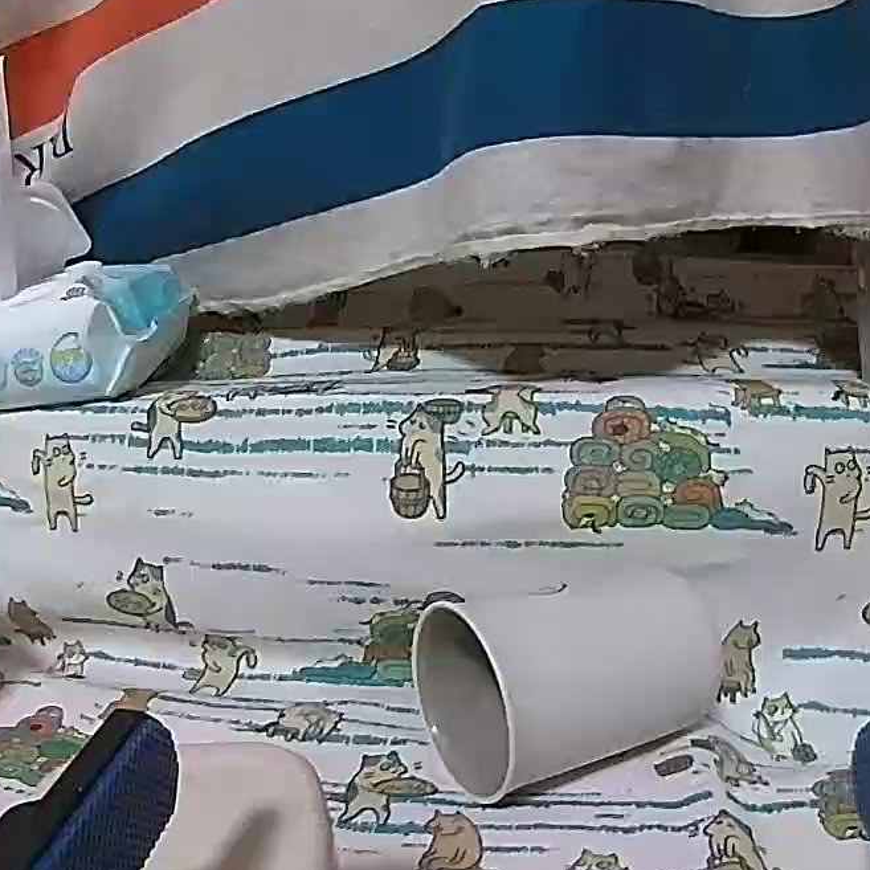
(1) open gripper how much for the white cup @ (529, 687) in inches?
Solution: 2.7 inches.
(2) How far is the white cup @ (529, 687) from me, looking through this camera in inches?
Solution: 11.1 inches.
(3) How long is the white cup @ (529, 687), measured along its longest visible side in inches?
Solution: 5.1 inches.
